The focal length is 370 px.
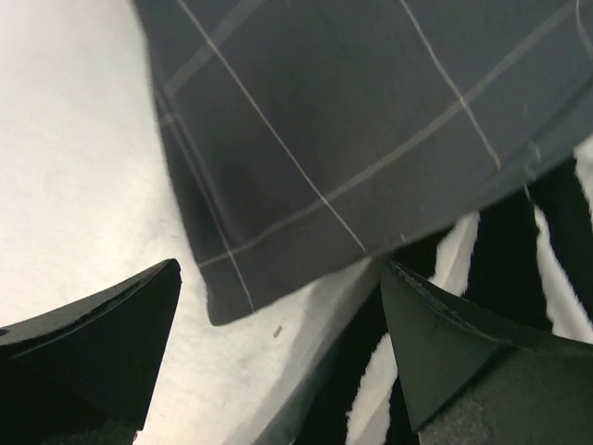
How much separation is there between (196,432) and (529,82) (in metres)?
0.329

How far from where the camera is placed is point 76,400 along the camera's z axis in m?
0.078

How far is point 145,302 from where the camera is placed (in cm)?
11.4

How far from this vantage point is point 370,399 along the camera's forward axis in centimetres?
23.4

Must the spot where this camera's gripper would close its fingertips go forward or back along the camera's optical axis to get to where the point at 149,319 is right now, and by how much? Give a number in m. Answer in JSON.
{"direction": "back", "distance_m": 0.032}

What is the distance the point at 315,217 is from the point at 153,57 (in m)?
0.148

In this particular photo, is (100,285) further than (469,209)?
Yes

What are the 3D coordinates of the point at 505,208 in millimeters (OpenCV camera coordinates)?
(127, -11, 218)

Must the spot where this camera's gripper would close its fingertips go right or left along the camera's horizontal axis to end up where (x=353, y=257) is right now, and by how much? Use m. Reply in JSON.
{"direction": "right", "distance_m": 0.040}

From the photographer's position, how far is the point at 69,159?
246 mm

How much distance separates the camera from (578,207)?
8.20 inches

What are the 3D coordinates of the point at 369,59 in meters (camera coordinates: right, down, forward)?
(0.036, -0.081, 0.177)

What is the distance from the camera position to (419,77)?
0.573 feet

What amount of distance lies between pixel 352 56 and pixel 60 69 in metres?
0.192

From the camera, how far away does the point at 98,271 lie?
0.260 meters

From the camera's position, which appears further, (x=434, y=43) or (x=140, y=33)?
(x=140, y=33)

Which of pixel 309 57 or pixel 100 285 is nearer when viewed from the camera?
pixel 309 57

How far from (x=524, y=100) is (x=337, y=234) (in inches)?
4.70

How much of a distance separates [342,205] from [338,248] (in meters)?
0.028

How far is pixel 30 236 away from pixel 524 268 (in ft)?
1.037

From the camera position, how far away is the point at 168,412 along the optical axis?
28.6 centimetres

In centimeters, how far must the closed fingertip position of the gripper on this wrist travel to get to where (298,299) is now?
14.7

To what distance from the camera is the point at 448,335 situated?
0.278ft

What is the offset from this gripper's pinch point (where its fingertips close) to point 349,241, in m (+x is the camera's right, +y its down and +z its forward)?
(0.038, -0.008, 0.067)

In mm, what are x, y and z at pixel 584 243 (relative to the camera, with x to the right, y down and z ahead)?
(161, 9, 200)
